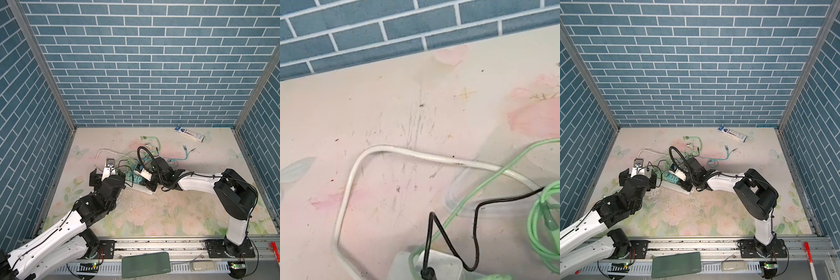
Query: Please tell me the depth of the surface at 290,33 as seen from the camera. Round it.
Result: about 62 cm
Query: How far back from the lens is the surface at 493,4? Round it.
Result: about 58 cm
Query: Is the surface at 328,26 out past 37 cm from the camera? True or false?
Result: true
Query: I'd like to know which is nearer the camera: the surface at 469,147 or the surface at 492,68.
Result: the surface at 469,147
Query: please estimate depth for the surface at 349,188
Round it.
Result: about 43 cm
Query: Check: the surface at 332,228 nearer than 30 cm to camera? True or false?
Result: false
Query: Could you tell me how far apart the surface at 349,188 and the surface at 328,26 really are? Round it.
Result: about 31 cm
